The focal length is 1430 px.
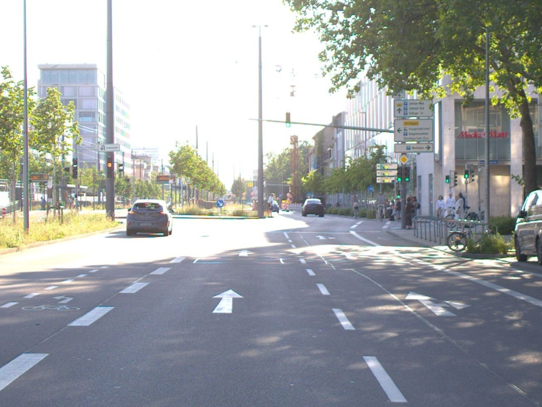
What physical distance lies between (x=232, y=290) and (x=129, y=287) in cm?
165

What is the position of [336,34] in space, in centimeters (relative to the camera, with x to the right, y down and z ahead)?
(249, -637, 5462)

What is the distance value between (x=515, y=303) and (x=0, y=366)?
10599 millimetres

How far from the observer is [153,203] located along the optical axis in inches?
2268

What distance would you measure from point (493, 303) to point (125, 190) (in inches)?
2176

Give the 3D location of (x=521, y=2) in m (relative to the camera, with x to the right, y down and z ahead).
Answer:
(5.25, -4.18, 30.05)

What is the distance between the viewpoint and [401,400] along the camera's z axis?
10.7 meters

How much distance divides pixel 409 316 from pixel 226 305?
262 cm

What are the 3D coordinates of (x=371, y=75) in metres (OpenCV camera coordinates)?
(3.72, -4.68, 52.94)

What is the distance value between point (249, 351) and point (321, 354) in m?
0.71

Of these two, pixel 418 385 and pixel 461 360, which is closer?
pixel 418 385

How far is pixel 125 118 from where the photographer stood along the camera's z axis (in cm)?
7516

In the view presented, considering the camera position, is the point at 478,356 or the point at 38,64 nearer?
the point at 478,356

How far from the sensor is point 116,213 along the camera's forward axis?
68.3 meters

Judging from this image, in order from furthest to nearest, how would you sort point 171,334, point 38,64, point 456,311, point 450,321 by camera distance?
point 38,64 → point 456,311 → point 450,321 → point 171,334

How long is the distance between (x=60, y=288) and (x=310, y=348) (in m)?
9.28

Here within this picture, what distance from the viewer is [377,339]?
50.1 ft

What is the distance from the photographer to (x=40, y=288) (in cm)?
2260

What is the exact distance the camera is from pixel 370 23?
1782 inches

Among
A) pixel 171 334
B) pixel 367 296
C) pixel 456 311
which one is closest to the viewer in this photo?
pixel 171 334

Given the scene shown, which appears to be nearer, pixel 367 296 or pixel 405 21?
pixel 367 296

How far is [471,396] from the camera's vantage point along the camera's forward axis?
11.0 m

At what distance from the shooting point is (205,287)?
23568 millimetres
